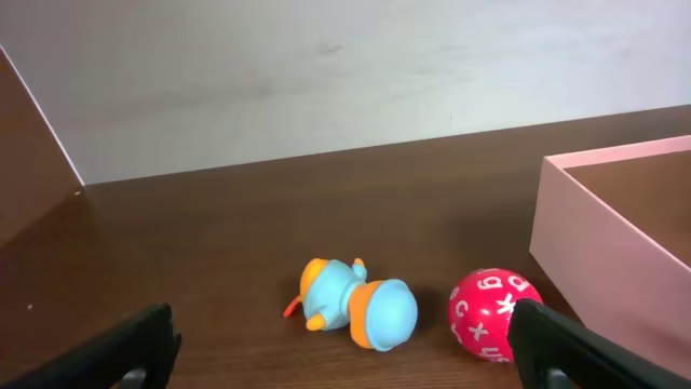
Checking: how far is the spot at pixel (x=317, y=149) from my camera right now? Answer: 62.5 cm
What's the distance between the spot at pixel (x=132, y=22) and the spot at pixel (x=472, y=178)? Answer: 55.9 cm
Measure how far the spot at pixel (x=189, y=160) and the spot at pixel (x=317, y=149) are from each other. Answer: 23.8 cm
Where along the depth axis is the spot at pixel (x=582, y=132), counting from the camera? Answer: 53.7 cm
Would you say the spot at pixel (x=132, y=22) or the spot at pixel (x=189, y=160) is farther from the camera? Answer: The spot at pixel (x=189, y=160)
